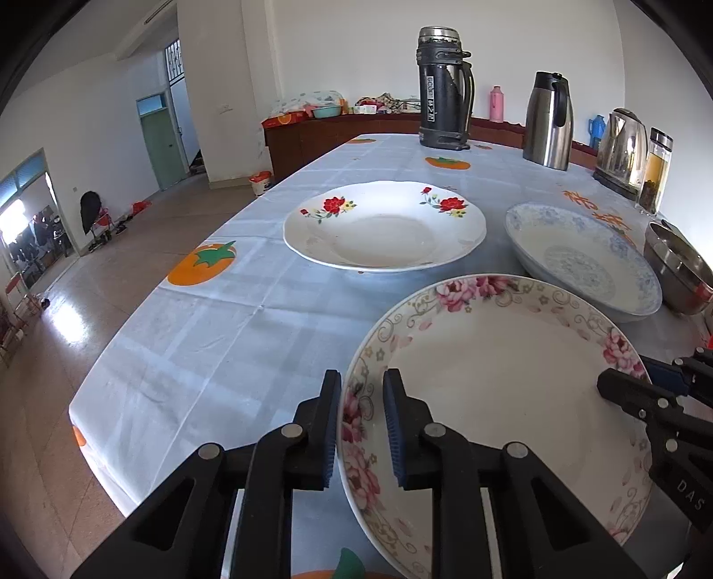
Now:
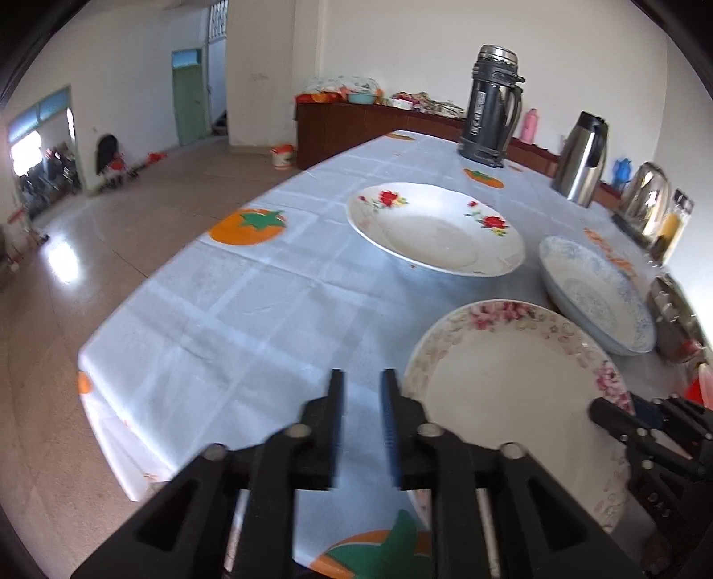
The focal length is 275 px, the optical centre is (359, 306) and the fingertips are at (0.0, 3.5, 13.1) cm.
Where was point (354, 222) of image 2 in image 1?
[288, 239]
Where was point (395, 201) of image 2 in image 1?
[342, 206]
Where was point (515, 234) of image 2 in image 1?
[476, 211]
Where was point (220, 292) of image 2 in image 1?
[173, 334]
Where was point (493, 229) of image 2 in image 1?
[451, 211]
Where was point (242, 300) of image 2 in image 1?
[191, 340]
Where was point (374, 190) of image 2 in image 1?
[317, 200]
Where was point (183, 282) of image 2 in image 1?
[144, 330]
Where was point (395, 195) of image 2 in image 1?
[341, 200]
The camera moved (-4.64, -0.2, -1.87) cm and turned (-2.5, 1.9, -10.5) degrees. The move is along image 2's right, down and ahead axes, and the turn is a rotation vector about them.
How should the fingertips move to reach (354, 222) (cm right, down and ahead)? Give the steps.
In image 1: (288, 239)
Lens distortion: small
Corrected for the turn = (288, 239) rotated by (2.5, -1.9, 10.5) degrees = (292, 213)
Parallax in x = 292 - 354 = -62 px
Pixels from centre = 292 - 359 = -67 px
Depth = (focal length · move right - pixels from centre · move ahead) / parallax = (275 · (-4.64) - (-67) · (-1.87)) / (-62) = (-1276 - 125.29) / (-62) = -1401.29 / (-62) = 22.6 cm
Right of the camera ≈ -0.5 cm
Down from the camera ≈ -7.1 cm
Offset = (right, down, depth) - fingertips = (-0.5, -7.1, 22.6) - (0.0, 3.5, 13.1) = (-0.5, -10.6, 9.5) cm
If I closed now, would that point be between the fingertips? no
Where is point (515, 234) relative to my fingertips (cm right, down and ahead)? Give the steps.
In image 1: (476, 211)
Lens distortion: too large to triangulate
Depth ≈ 24.3 cm
Right of the camera ≈ 16.1 cm
Down from the camera ≈ -7.5 cm
Offset = (right, down, depth) - fingertips = (16.1, -7.5, 24.3) - (0.0, 3.5, 13.1) = (16.1, -11.0, 11.2) cm
If I closed now, would that point be between the fingertips? no
